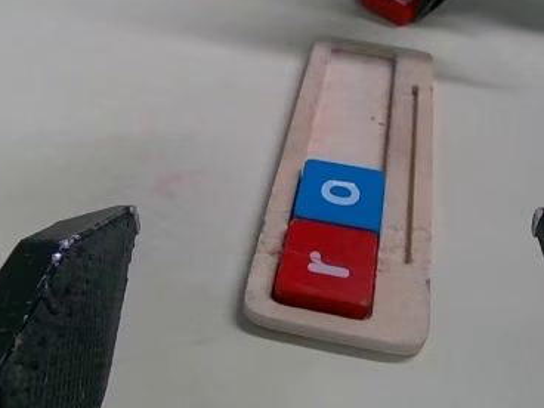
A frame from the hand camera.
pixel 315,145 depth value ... 25 cm.
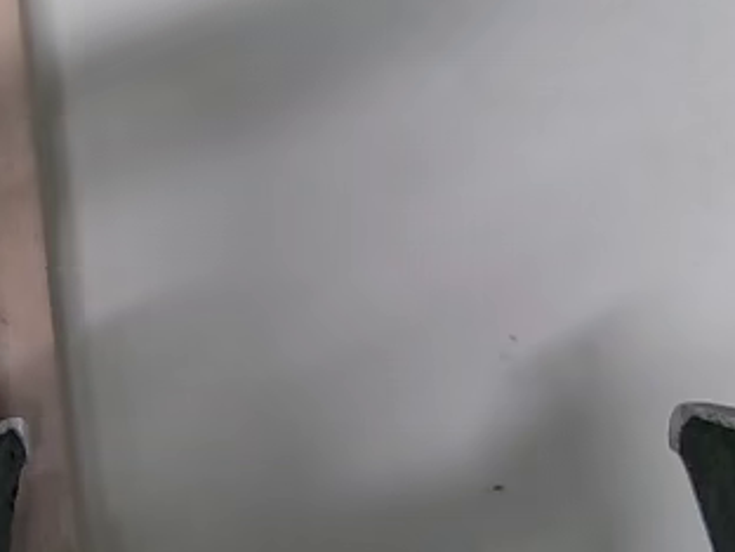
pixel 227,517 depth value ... 12 cm.
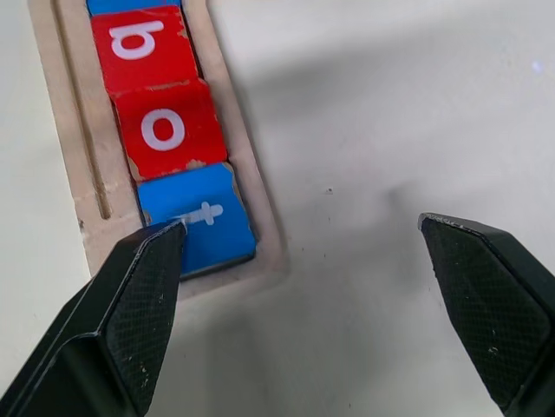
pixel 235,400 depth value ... 12 cm.
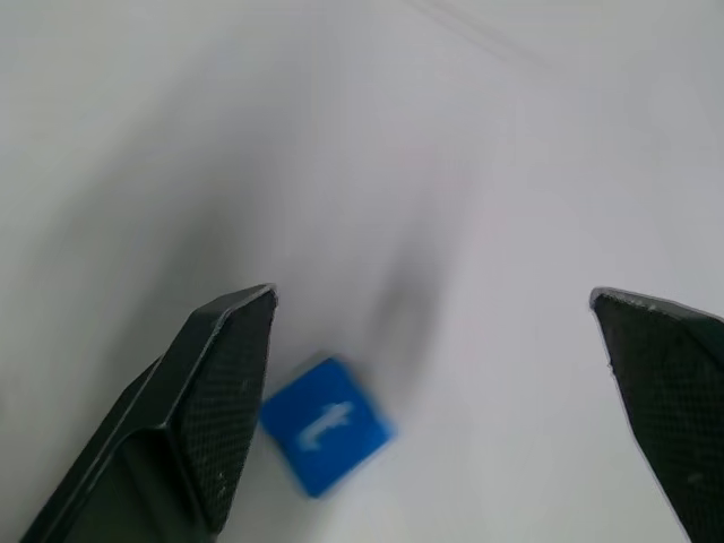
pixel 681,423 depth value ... 7 cm.
